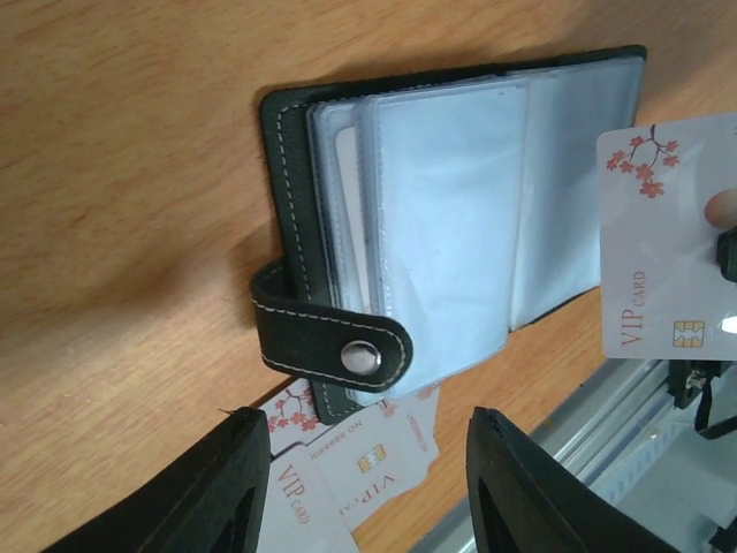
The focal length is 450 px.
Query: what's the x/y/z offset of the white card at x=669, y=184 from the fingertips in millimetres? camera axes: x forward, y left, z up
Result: (40, -92, 61)
